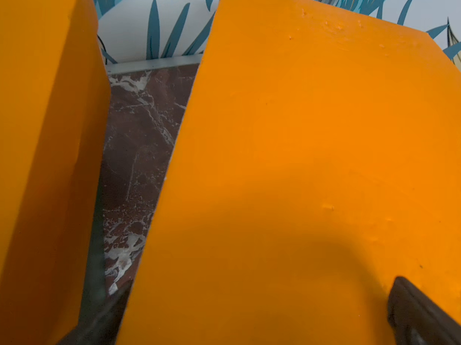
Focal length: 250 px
Query: What's the left-right and up-down distance between where the gripper is pointing and the orange box at <9, 86>? Roughly is fine.
Result: left 12 cm, then up 6 cm
Query: What is the projected distance from the fingertips to the orange box at <9, 86> along the approach direction? Roughly is fine.
Result: roughly 5 cm
